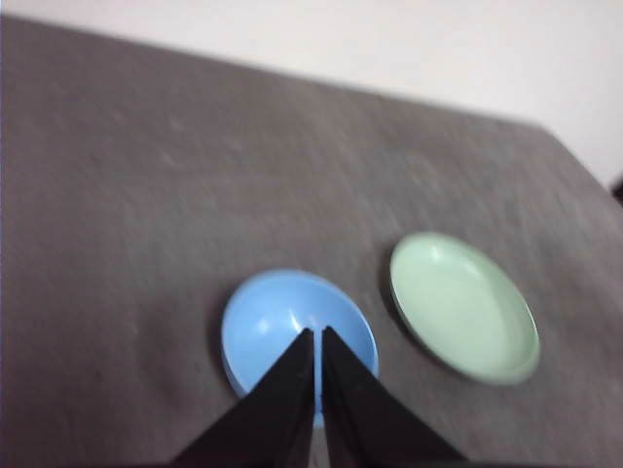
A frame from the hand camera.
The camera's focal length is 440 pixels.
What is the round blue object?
A bowl
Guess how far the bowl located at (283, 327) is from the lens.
40.9 centimeters
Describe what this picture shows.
A blue bowl and a pale green dish sit on a dark brown surface, with a dark gripper reaching in from the bottom edge.
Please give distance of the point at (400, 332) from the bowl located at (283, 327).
14.3 centimeters
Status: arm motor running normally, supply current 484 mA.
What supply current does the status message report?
The reported supply current is 484 mA.
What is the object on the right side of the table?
A pale green bowl or plate
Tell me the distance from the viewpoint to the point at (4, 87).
48.5 centimeters
